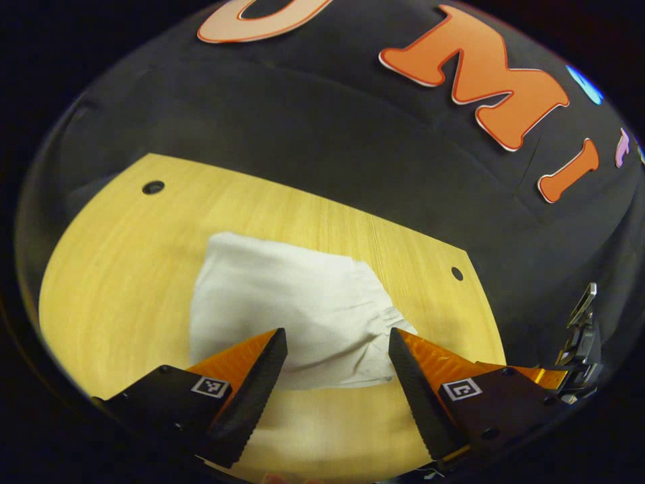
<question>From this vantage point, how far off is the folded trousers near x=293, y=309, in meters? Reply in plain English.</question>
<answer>Measured from the camera, the folded trousers near x=293, y=309 is 0.284 m away.</answer>
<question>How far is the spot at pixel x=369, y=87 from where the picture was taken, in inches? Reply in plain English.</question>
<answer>The distance from the camera to the spot at pixel x=369, y=87 is 10.4 in.</answer>
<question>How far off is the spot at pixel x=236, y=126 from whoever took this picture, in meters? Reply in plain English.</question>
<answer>The camera sees the spot at pixel x=236, y=126 at a depth of 0.346 m.</answer>
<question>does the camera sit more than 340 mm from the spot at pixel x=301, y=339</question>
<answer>no</answer>
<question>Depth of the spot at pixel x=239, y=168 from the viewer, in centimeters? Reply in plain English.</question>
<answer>The spot at pixel x=239, y=168 lies at roughly 43.9 cm from the camera.</answer>
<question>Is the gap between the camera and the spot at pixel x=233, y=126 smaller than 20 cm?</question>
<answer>no</answer>
